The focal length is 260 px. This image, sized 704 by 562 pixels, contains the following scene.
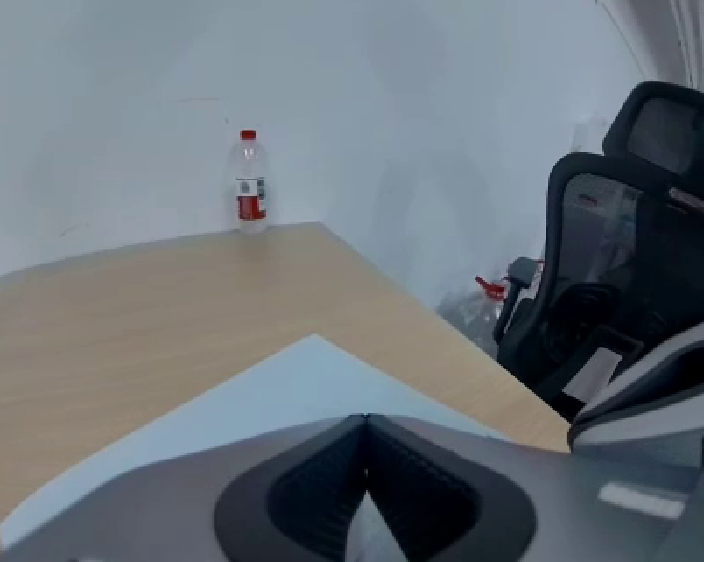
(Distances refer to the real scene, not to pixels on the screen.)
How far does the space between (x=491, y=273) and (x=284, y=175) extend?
1054mm

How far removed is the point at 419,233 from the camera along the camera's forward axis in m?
0.887

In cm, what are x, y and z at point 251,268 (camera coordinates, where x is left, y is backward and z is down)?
(17.4, -44.3, -2.2)

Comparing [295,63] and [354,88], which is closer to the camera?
[295,63]

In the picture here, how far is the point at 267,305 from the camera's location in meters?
0.350

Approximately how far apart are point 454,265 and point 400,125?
1.957 ft

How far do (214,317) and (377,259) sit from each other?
60.7cm

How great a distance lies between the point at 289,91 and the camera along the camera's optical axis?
53.4 cm

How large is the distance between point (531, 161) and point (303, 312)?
1.236 metres

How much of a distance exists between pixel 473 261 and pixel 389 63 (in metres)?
0.834

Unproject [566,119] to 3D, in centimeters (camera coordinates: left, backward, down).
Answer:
(-107.5, -98.5, -83.7)

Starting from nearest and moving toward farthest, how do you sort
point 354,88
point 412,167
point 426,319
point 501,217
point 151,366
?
point 151,366
point 426,319
point 354,88
point 412,167
point 501,217

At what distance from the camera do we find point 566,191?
434 millimetres

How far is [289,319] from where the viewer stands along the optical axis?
12.78 inches

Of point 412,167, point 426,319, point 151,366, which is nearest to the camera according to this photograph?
point 151,366

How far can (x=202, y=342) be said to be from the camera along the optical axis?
279mm

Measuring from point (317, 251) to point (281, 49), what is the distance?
471 millimetres

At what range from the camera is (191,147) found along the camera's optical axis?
1.647 feet

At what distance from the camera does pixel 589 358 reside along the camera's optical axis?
521 mm

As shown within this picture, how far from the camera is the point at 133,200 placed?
491 mm

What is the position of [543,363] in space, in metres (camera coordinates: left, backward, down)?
(-0.558, -0.641, 0.241)

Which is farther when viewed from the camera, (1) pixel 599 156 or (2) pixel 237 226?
(2) pixel 237 226
